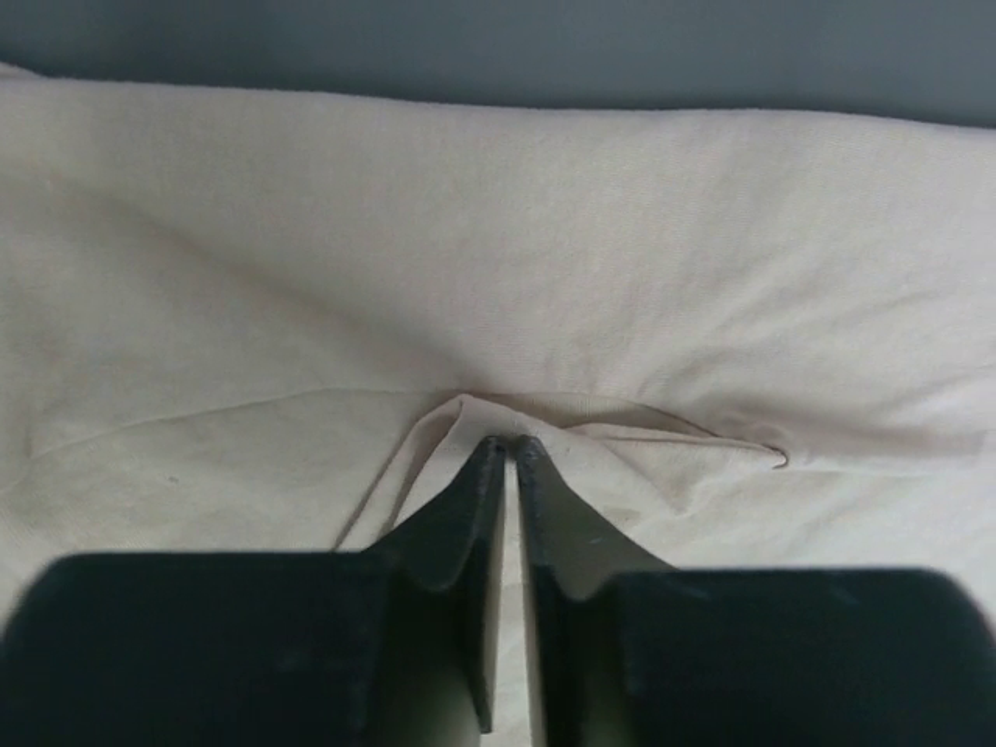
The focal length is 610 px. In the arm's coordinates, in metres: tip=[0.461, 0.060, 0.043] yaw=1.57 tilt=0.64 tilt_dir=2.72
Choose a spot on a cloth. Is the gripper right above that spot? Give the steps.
Cloth: pixel (277, 302)
Going straight down, the gripper lands at: (496, 434)
Error right in the picture ≈ -0.051 m
Error up in the picture ≈ 0.037 m
Picture right, in the arm's axes = (cos(yaw), sin(yaw)) = (cos(1.57), sin(1.57)) = (0.001, 1.000)
Picture up, in the arm's axes = (-sin(yaw), cos(yaw)) = (-1.000, 0.001)
Move = error right × picture right + error up × picture up = -0.051 × (0.001, 1.000) + 0.037 × (-1.000, 0.001) = (-0.037, -0.051) m
Goal = tip + move = (0.461, 0.060) + (-0.037, -0.051) = (0.424, 0.009) m
Length of the move = √((-0.037)² + (-0.051)²) = 0.063 m
Lined up (within 0.02 m)? 0.063 ≥ 0.02, so no
